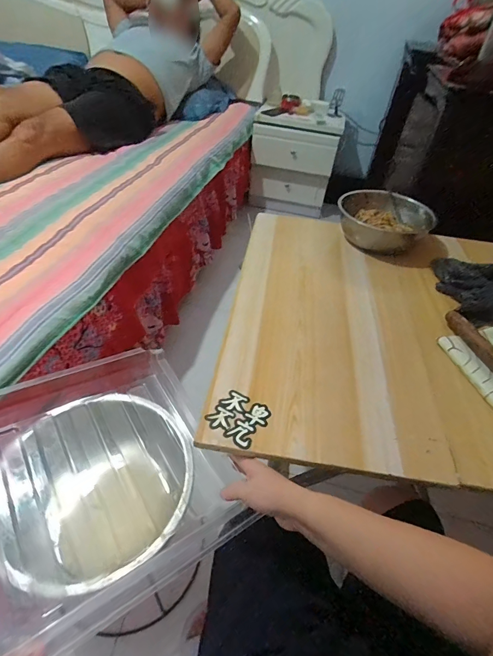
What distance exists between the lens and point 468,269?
75.3 centimetres

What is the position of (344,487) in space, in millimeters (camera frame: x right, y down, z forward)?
(141, 231, 515)

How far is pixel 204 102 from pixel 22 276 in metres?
1.398

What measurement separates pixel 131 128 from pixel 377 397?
4.788 ft

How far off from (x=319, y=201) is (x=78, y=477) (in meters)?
1.980

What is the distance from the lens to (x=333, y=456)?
18.66 inches

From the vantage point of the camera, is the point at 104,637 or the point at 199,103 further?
the point at 199,103

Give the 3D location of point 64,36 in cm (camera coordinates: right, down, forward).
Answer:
(-101.8, -163.6, 199.2)

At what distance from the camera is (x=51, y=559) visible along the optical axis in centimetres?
45.0

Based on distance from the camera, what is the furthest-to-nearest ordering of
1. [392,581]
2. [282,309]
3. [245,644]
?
[282,309] > [245,644] > [392,581]

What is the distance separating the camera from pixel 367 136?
7.634 ft

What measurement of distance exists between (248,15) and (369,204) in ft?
6.042

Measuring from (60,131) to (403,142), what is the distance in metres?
1.215

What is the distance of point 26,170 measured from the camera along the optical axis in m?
1.096

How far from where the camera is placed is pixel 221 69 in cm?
184.7

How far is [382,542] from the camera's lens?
0.366 m

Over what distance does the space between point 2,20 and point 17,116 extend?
1.425m

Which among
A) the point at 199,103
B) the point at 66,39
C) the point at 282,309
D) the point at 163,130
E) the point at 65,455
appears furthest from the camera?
the point at 66,39

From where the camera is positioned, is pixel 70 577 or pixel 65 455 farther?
pixel 65 455

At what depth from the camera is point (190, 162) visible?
52.80 inches

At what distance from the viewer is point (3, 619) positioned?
1.293ft

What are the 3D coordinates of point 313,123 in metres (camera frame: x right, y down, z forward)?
(0.358, -1.098, 1.903)

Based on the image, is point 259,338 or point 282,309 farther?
point 282,309
